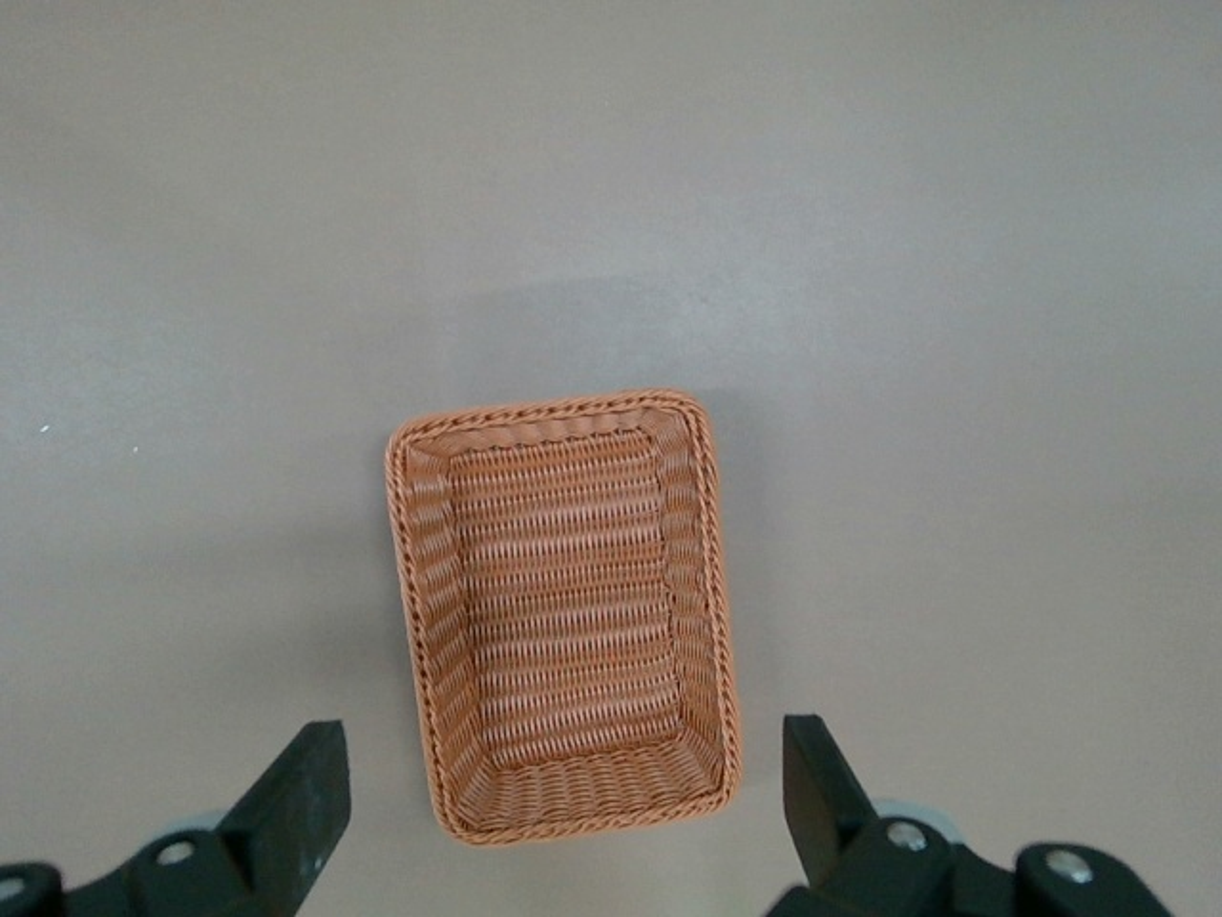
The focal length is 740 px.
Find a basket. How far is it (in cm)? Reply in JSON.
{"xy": [558, 539], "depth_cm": 61.2}
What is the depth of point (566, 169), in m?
0.585
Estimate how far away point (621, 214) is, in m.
0.590
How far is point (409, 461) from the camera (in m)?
0.558
